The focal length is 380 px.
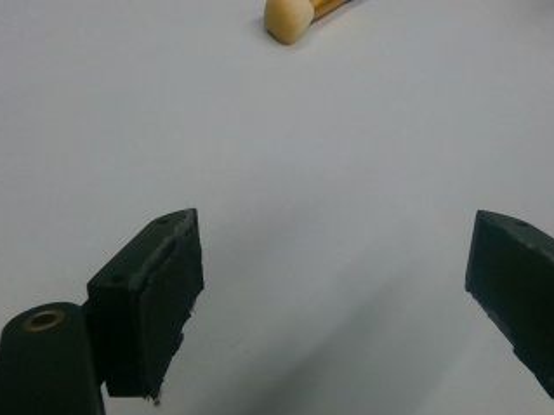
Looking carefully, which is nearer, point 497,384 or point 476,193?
point 497,384

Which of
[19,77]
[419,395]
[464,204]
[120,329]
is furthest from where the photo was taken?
[19,77]

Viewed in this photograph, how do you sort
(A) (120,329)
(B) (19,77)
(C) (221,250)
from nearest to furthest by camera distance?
(A) (120,329)
(C) (221,250)
(B) (19,77)

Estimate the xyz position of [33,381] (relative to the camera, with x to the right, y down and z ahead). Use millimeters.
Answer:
(-33, 24, 53)

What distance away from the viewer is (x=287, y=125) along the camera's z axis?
21.1 centimetres

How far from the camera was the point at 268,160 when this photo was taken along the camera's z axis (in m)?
0.20

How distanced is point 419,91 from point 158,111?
159 mm

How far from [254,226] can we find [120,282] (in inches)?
4.20

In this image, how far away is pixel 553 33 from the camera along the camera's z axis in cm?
28.7

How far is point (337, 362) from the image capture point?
0.463ft

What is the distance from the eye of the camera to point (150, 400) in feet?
0.43

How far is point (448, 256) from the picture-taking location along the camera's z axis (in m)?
0.17

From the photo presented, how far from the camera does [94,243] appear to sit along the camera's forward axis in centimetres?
16.4

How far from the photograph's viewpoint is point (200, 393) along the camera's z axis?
0.13 metres

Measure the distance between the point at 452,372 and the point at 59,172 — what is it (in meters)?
0.19

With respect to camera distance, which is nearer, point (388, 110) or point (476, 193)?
point (476, 193)

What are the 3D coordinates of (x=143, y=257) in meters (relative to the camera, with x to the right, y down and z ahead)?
(-0.026, 0.010, 0.075)

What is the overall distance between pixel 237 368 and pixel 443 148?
0.16 m

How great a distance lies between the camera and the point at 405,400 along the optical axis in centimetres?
13.4

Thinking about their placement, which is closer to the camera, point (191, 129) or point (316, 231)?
point (316, 231)

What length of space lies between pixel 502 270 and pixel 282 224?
0.10 meters

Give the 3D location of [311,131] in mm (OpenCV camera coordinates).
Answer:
(20, -43, 210)

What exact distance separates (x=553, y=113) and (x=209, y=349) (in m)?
0.25
